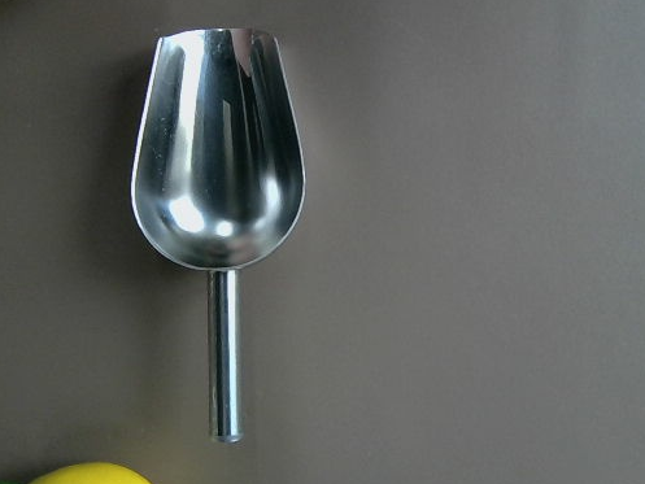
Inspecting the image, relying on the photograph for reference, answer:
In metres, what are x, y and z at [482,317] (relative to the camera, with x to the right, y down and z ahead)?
(0.101, 0.048, 0.377)

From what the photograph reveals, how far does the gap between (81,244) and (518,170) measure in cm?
27.9

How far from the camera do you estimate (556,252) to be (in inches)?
14.60

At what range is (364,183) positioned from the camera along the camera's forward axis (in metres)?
0.374

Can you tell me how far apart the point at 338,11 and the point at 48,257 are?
23.8 centimetres

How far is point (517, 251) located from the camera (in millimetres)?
372

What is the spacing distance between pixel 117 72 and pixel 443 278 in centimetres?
24.0

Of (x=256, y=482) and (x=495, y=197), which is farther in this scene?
(x=256, y=482)

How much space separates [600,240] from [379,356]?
157mm

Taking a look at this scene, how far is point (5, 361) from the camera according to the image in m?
0.397

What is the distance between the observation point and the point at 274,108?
351 mm

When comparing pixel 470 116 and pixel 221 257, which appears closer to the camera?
pixel 221 257

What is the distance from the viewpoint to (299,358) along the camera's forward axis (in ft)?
1.267

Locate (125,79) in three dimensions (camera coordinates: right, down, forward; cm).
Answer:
(-12.2, -10.0, 37.7)

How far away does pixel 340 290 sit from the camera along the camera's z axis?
1.249 ft

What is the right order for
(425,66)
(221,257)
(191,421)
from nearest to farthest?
(221,257) → (425,66) → (191,421)

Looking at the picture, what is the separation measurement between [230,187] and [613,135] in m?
0.237

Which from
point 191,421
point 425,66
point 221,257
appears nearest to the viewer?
point 221,257

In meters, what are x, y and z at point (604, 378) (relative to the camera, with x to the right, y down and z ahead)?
(0.180, 0.087, 0.376)

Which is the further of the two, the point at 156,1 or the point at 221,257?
the point at 156,1

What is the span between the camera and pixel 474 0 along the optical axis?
1.184 feet

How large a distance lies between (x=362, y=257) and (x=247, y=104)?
0.385 ft

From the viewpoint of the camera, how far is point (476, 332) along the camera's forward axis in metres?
0.378
